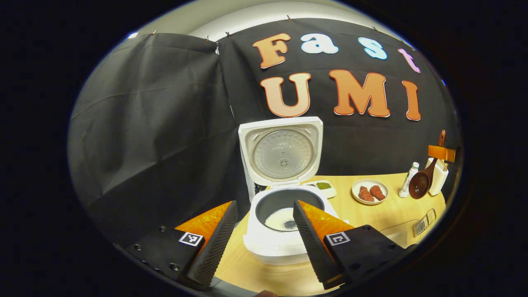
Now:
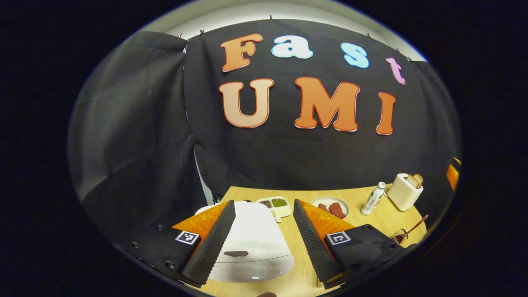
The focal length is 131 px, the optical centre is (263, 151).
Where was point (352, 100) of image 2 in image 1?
[381, 88]
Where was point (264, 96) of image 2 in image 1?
[304, 88]
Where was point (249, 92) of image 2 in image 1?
[290, 85]
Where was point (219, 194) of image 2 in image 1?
hidden
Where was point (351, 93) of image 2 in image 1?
[379, 82]
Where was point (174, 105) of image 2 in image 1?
[219, 100]
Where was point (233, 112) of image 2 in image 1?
[276, 104]
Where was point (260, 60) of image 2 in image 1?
[293, 57]
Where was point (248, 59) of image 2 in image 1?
[282, 56]
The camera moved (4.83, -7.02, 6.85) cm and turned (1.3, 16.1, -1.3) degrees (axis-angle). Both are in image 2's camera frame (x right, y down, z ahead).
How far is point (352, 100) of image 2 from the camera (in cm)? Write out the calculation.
In image 1: (381, 88)
Lens distortion: too large to triangulate
Depth ≈ 51.9 cm
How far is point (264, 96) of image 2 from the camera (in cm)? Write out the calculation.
In image 1: (304, 88)
Lens distortion: too large to triangulate
Depth ≈ 64.3 cm
